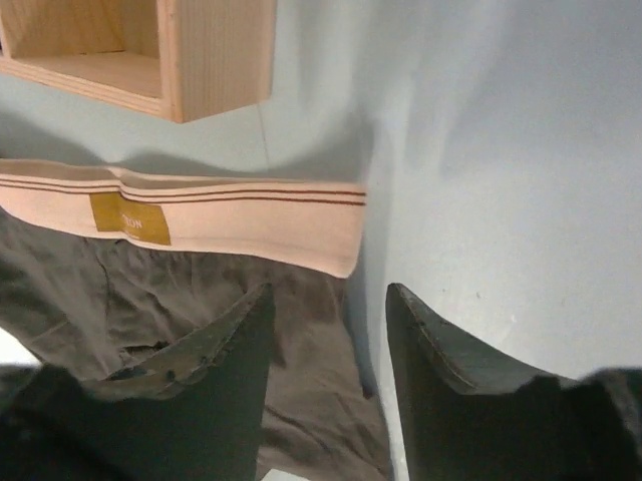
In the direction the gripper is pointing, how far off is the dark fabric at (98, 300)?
About 0.070 m.
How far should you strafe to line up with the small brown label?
Left 0.111 m.
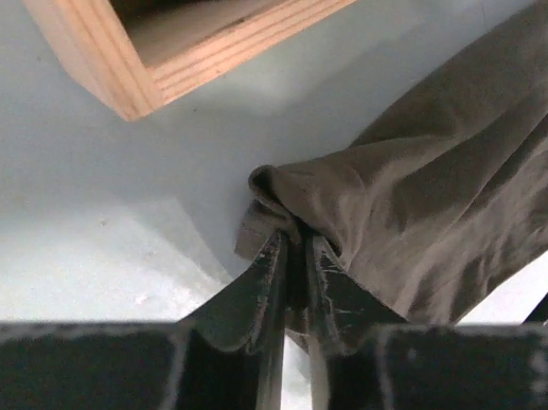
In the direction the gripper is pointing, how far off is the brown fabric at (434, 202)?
About 0.044 m.
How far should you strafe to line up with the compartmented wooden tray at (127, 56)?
Left 0.026 m.
